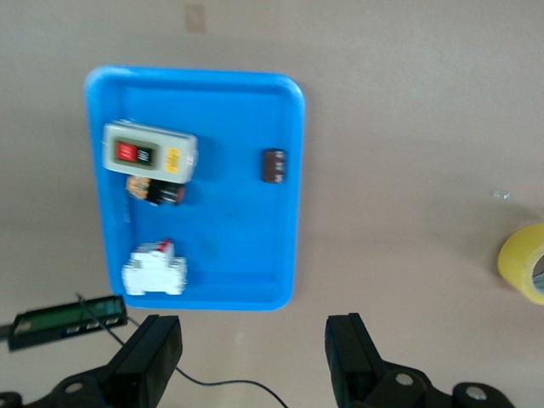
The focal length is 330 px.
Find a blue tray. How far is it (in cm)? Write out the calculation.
Position in the image: (233, 225)
Opposite edges: (187, 308), (196, 71)
Size in the image = √((196 − 187)² + (308 − 71)²) = 237 px
Physical size ≈ 32.9 cm
Distance = focal length × physical size / size in the image = 330 × 32.9 / 237 = 45.8 cm
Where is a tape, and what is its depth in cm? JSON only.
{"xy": [520, 261], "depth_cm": 46.8}
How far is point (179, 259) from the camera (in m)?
0.484
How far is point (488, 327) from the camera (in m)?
0.552
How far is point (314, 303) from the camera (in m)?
0.529
